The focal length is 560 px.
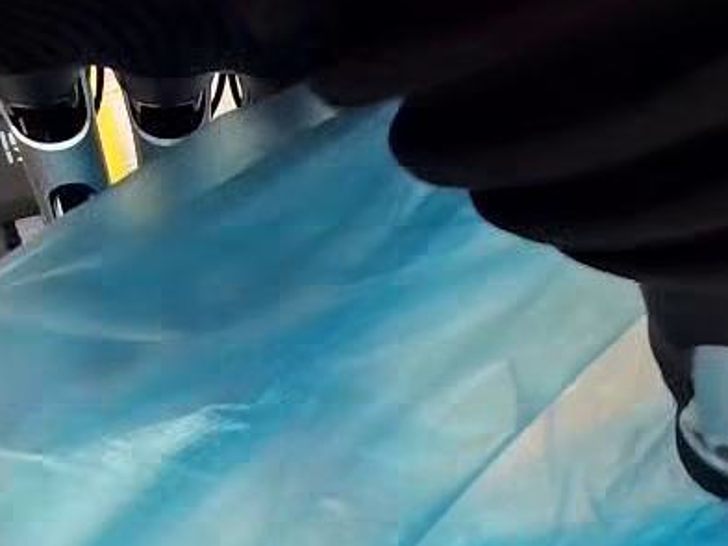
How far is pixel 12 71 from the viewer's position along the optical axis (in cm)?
9.1

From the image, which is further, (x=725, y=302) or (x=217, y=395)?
(x=217, y=395)

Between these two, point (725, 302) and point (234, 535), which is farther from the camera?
point (234, 535)

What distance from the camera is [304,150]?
0.376 feet

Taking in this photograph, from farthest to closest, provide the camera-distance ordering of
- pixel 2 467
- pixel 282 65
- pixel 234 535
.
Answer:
pixel 234 535, pixel 2 467, pixel 282 65

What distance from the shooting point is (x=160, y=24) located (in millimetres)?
74

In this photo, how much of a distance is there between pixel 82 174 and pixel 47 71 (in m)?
0.04

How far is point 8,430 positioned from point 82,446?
0.02 metres

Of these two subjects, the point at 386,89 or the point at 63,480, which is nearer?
the point at 386,89

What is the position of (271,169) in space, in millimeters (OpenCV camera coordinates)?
(-19, -21, 115)

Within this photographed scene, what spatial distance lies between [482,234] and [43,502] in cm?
12.4

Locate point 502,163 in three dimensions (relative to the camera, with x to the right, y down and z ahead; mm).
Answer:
(18, -14, 79)

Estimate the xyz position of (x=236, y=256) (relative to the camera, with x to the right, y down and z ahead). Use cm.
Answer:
(-2.8, -0.4, 12.1)

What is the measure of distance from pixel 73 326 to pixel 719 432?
0.14 meters

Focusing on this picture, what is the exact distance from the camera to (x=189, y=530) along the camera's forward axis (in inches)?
6.08

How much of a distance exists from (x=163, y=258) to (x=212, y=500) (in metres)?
0.08

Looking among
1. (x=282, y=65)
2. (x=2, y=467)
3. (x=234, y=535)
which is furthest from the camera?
(x=234, y=535)

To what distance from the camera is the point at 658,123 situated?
67 millimetres

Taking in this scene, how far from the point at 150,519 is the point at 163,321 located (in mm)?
64

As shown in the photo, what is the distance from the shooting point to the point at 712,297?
84mm

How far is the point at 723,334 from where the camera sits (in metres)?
0.09

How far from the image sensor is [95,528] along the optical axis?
119 millimetres

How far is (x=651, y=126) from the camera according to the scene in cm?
6.8
